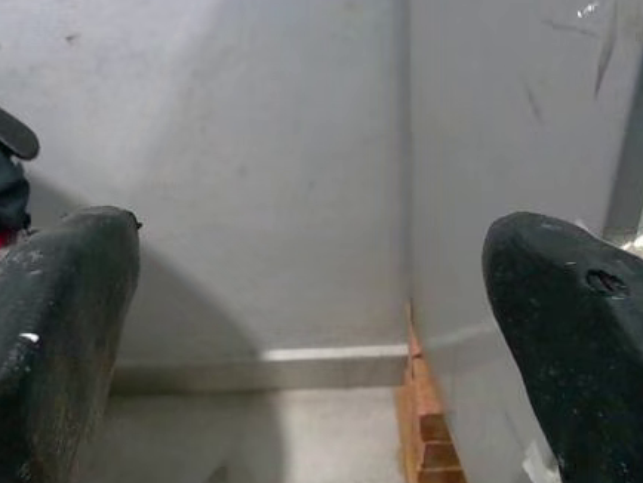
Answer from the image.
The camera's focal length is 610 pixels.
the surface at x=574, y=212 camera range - 334 mm
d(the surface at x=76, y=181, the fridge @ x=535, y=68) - 651 mm
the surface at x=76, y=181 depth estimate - 809 mm
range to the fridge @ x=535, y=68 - 351 mm
